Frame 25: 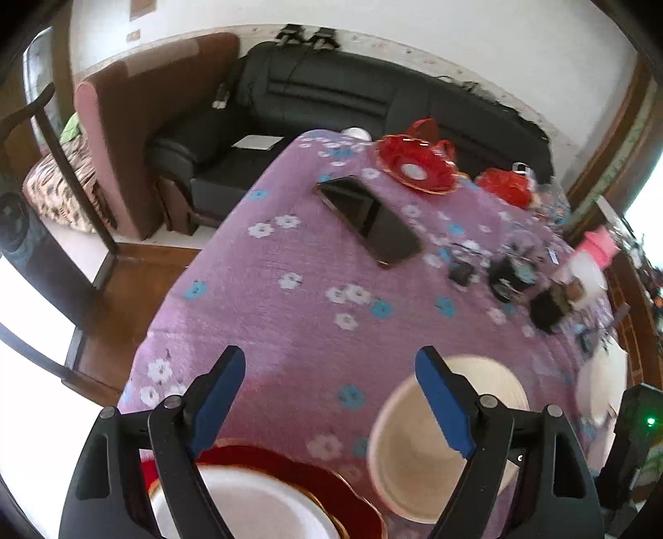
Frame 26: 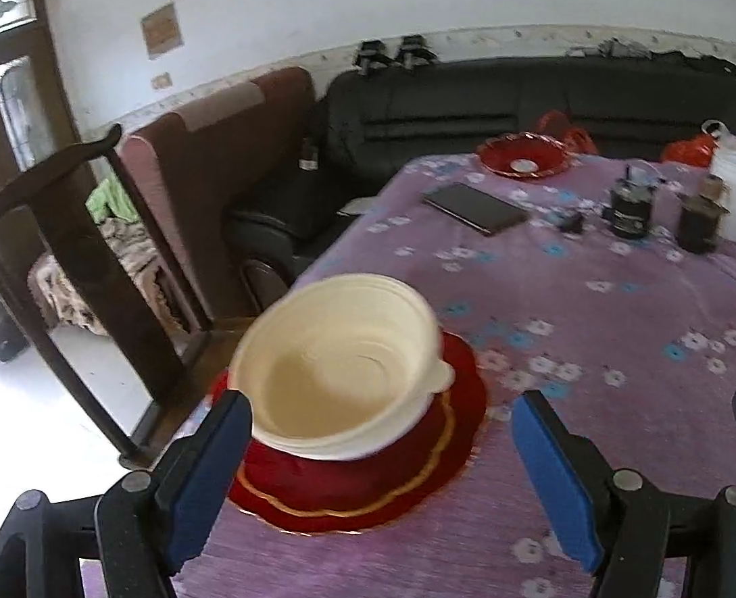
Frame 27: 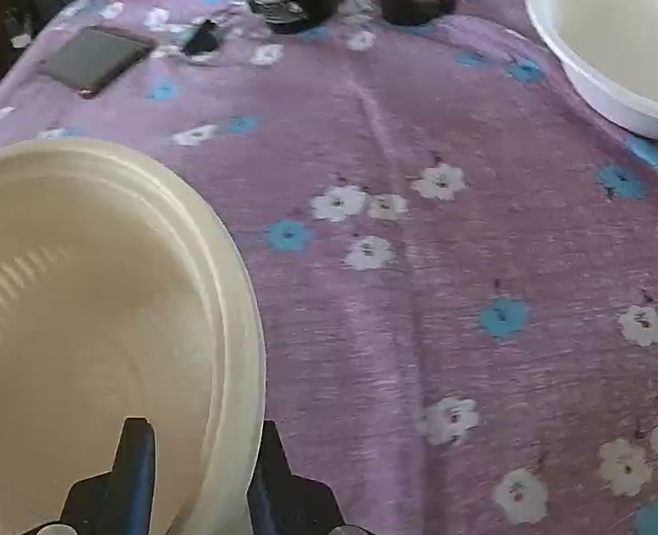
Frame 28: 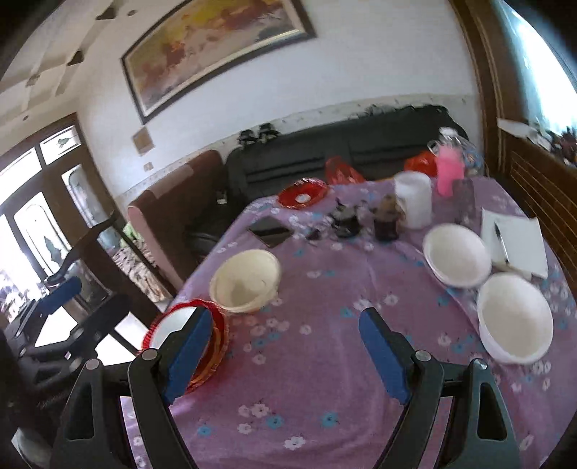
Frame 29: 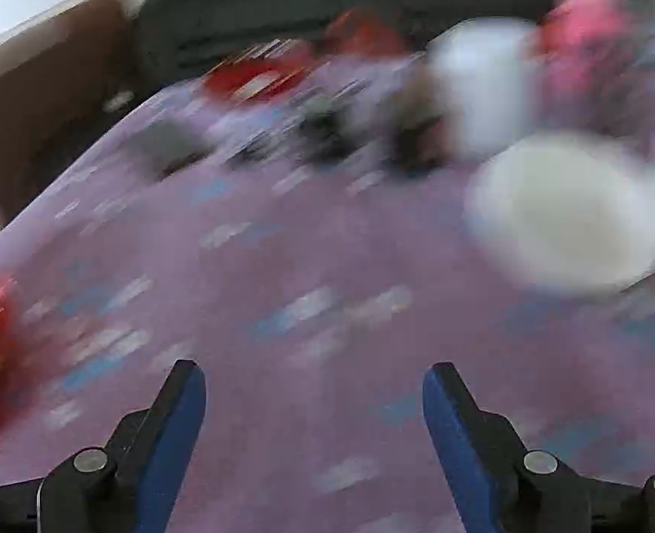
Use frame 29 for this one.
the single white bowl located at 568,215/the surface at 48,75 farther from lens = surface at 48,75
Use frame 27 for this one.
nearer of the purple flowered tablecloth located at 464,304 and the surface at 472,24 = purple flowered tablecloth located at 464,304
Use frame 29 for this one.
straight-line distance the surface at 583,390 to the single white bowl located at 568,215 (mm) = 134
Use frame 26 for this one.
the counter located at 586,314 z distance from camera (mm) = 359
